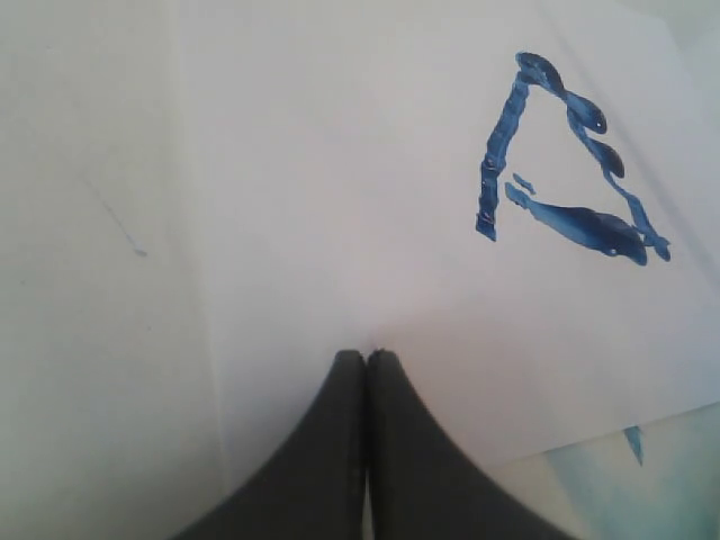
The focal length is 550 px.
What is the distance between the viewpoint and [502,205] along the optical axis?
18.2cm

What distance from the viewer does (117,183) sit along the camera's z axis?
0.12m

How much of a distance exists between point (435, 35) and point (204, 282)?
0.13m

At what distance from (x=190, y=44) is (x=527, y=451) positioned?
139mm

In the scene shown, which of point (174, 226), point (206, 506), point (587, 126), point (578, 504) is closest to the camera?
point (206, 506)

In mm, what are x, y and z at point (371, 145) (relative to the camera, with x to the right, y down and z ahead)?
(4, -30, 165)

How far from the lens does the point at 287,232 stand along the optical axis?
138 mm

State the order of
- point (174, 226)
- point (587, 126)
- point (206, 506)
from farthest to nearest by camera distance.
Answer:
point (587, 126) → point (174, 226) → point (206, 506)

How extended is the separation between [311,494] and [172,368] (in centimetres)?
5.5

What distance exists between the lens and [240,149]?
142 millimetres

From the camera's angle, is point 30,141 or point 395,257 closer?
point 30,141

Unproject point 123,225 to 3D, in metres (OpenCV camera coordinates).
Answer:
(-0.050, -0.004, 0.120)

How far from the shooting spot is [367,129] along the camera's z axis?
0.17m

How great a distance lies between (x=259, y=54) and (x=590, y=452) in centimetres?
14.6

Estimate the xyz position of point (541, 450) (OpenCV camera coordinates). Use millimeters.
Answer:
(48, 54, 148)

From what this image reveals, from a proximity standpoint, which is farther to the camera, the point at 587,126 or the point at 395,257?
the point at 587,126

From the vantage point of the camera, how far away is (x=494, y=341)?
0.511 ft

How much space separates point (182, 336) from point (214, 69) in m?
0.07

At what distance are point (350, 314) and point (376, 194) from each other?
3.9 cm

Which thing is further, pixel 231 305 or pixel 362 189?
pixel 362 189

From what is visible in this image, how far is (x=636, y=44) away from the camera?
0.28 m

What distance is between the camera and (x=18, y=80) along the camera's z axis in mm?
123

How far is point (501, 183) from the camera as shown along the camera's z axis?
187mm
